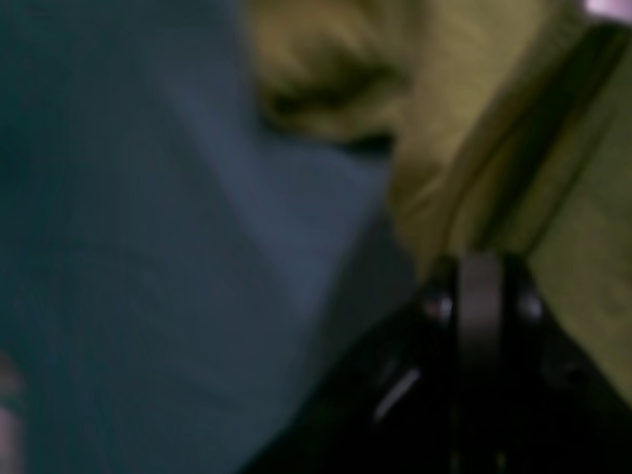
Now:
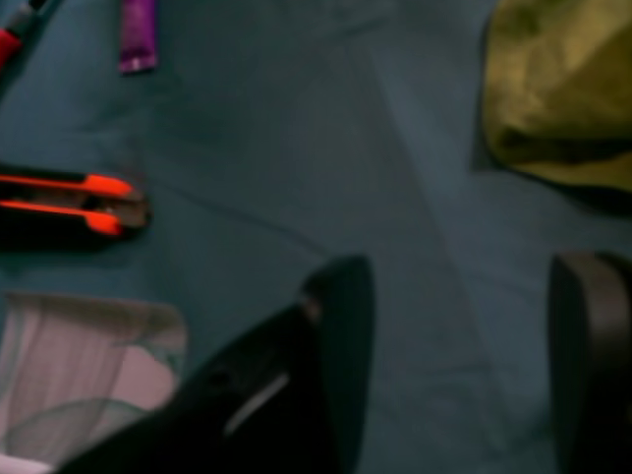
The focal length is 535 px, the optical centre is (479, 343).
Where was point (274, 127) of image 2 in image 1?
[75, 151]
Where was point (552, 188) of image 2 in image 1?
[331, 146]
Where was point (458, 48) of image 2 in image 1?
[230, 38]
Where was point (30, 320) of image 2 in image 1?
out of view
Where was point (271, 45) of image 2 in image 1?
[63, 76]
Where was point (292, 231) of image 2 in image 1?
[102, 245]
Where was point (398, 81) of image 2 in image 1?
[180, 80]
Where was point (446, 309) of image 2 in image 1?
[251, 284]
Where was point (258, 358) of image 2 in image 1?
on the gripper
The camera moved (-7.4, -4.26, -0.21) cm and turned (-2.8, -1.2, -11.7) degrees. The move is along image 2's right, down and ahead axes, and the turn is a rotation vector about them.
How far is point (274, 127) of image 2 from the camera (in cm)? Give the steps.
In image 1: (75, 151)
Lens distortion: small
With the camera's turn undone = (75, 151) rotated by (2.8, 1.2, 11.7) degrees = (133, 46)
Disparity in x = 133 - 274 = -141 px
Pixels from centre = 133 - 479 = -346 px
Depth = (focal length × move right - pixels from centre × move ahead) / disparity = (535 × (-7.4) - (-346) × (-0.21)) / (-141) = (-3959 - 72.66) / (-141) = -4031.66 / (-141) = 28.6 cm
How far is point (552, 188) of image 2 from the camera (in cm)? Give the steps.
In image 1: (331, 146)
Lens distortion: small
With the camera's turn undone = (331, 146) rotated by (2.8, 1.2, 11.7) degrees = (386, 91)
Disparity in x = 386 - 552 = -166 px
Pixels from centre = 386 - 479 = -93 px
Depth = (focal length × move right - pixels from centre × move ahead) / disparity = (535 × (-7.4) - (-93) × (-0.21)) / (-166) = (-3959 - 19.53) / (-166) = -3978.53 / (-166) = 24.0 cm
